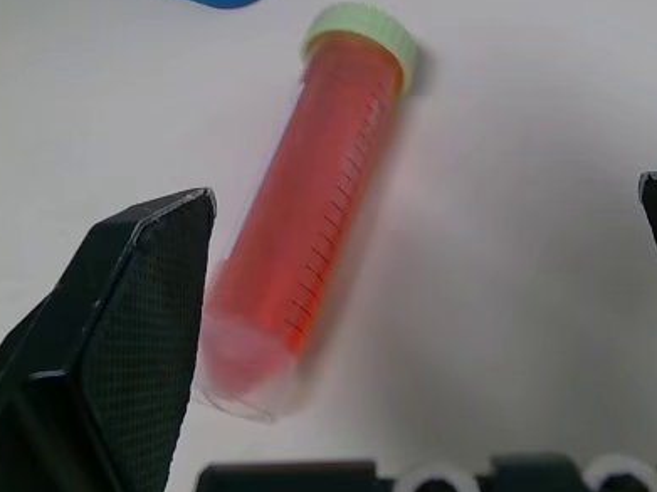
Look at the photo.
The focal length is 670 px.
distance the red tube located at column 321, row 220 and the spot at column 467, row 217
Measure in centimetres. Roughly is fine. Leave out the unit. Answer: 5
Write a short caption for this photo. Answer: A capped tube with red contents lies on a white surface near a black gripper.
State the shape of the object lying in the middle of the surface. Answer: A long cylinder
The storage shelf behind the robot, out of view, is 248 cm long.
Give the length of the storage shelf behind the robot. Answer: 248 cm
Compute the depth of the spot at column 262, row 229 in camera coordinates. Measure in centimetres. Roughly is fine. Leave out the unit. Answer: 16
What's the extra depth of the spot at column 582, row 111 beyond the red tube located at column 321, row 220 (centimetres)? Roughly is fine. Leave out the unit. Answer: 4
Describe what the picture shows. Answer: A clear tube with a pale green cap, reddish contents and black graduation marks lies on a white surface, with black gripper parts at the edges and a bit of something blue at the top.
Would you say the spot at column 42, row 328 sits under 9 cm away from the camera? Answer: Yes.
